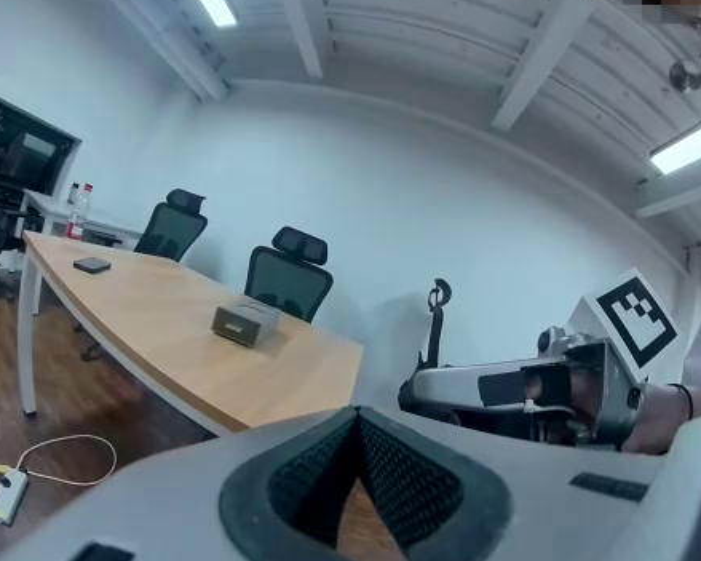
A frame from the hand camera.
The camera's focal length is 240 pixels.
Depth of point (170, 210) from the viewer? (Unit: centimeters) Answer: roughly 157.5 centimeters
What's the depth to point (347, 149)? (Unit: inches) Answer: roughly 75.8 inches
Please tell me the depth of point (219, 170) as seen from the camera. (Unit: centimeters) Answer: roughly 205.4 centimeters
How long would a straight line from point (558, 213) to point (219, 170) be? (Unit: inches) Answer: roughly 122.9 inches
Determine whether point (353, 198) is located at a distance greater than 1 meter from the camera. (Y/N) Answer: Y
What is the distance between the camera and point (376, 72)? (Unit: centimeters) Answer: roughly 181.5 centimeters
